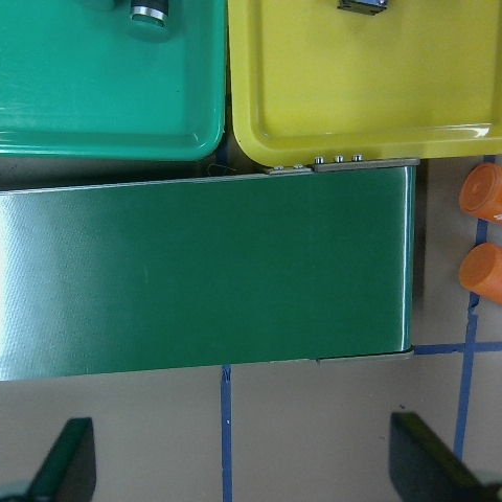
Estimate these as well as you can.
1. What's the sideways correction so the jaws line up with the orange cylinder @ column 497, row 274?
Right: 243 mm.
2. End effector frame, image vertical: up or down toward the orange cylinder @ column 497, row 274?
Up.
3. Tool tip moves 330 mm along its heading. Still short of the orange cylinder @ column 497, row 274 afterwards?
No.
